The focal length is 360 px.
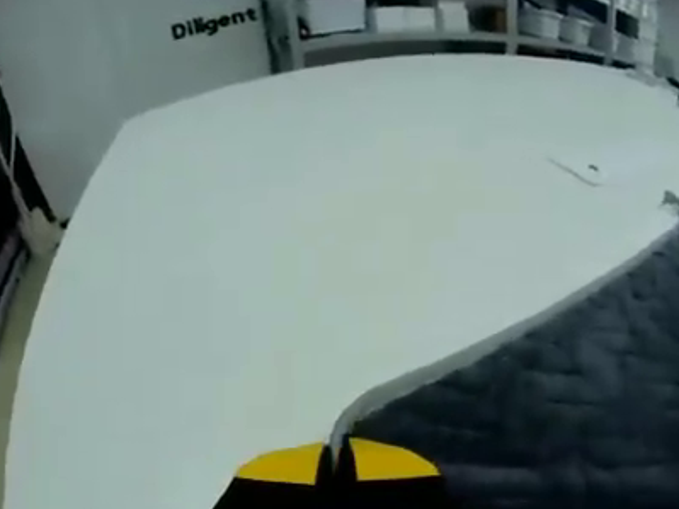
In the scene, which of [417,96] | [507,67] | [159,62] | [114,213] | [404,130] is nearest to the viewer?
[114,213]

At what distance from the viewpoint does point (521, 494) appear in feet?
0.287

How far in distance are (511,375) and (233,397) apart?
0.381 ft

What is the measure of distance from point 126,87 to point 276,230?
221.7cm

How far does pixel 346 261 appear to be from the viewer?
200 millimetres

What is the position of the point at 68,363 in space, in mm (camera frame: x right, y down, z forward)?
(-153, 58, 155)

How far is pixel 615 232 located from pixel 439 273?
0.147 metres

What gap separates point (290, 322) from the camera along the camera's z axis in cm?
16.9

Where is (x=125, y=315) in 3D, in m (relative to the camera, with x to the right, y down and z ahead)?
(-0.125, 0.034, 0.181)

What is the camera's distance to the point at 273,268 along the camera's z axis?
0.661ft

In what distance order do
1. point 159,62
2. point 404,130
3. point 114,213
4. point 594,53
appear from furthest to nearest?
1. point 594,53
2. point 159,62
3. point 404,130
4. point 114,213

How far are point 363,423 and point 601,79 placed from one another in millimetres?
1083

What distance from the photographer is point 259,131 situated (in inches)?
15.31

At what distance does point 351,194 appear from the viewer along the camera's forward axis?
0.836ft

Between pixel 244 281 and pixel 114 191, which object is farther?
pixel 114 191

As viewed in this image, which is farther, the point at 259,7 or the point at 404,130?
the point at 259,7

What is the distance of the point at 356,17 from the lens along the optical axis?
182.0 centimetres

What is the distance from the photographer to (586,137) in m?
0.342

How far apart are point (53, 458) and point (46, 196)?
247.1 cm

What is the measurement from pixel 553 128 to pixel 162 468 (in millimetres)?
471

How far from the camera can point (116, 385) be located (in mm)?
144

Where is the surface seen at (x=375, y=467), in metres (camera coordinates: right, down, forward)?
(0.010, 0.055, 0.083)

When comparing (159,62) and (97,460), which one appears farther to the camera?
(159,62)
